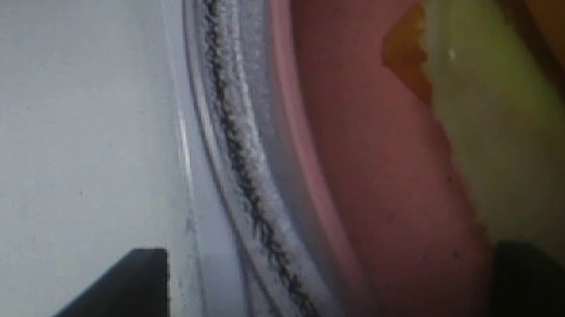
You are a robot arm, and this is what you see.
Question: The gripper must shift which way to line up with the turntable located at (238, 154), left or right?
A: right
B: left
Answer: B

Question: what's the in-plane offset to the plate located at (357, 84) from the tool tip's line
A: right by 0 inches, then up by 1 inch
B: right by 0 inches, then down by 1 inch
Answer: A

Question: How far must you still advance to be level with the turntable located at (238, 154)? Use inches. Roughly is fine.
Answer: 1 inch

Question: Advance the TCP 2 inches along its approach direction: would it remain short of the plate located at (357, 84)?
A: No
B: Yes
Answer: A

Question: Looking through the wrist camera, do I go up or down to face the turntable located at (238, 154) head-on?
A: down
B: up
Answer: B

